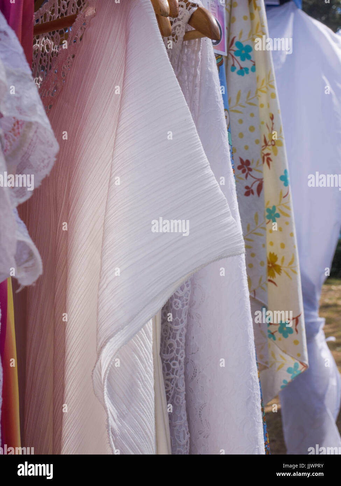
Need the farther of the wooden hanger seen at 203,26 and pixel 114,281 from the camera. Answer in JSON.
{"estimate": "wooden hanger seen at 203,26"}
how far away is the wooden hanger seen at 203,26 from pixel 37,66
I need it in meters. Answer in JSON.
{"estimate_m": 0.37}
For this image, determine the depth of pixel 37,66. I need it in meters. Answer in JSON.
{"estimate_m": 1.46}
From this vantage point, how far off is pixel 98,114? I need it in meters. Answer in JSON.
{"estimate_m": 1.34}
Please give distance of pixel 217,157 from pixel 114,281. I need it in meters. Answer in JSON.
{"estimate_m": 0.45}
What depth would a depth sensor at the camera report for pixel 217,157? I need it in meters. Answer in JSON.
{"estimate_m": 1.45}
